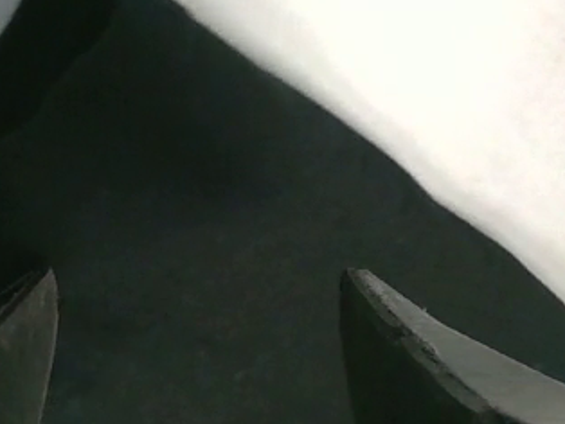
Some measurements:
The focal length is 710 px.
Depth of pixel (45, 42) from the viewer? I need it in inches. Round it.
about 5 inches

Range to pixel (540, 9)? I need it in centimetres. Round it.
about 24 centimetres

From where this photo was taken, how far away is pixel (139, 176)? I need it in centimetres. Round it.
about 15 centimetres

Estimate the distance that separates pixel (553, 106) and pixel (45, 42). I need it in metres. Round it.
about 0.21 metres

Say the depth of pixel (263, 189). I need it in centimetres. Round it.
about 18 centimetres

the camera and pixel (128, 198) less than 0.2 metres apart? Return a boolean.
true

